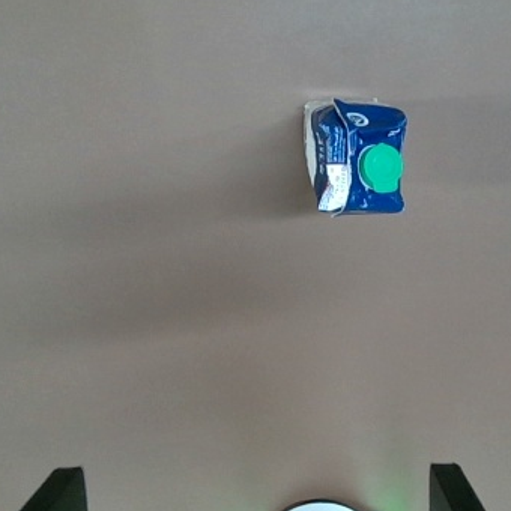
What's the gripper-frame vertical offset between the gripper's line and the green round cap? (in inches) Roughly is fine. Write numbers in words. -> Up by four inches
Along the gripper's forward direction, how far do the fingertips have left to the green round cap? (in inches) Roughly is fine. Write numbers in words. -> Eleven inches
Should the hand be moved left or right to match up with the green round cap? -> Right
